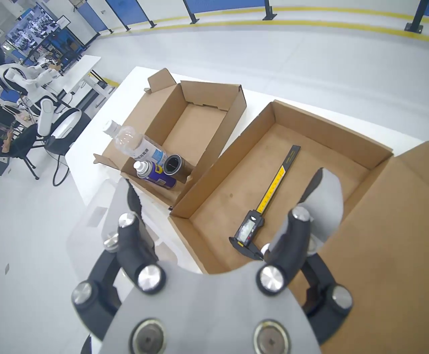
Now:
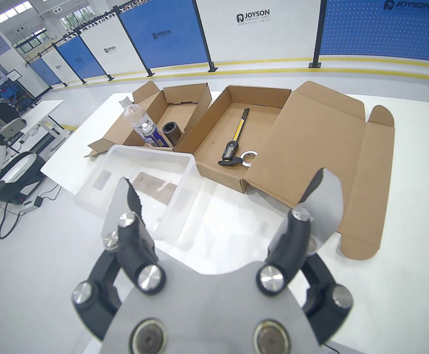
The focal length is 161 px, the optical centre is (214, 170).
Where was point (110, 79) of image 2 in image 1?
[152, 26]
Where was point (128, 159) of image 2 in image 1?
hidden
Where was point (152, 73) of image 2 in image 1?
[196, 20]
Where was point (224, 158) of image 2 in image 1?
[237, 239]
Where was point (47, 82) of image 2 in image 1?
[95, 29]
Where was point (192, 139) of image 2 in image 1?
[201, 190]
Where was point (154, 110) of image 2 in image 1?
[166, 115]
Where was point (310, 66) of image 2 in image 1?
[407, 28]
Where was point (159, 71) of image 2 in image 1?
[204, 17]
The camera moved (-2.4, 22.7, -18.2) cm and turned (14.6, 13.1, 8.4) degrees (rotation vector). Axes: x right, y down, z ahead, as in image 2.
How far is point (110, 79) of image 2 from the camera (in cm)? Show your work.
Same point in image 1: (152, 26)
Lens distortion: too large to triangulate
Estimated depth ≈ 391.0 cm
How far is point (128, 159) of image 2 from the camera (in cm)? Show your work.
Same point in image 1: hidden, so can't triangulate
Estimated depth ≈ 51.6 cm
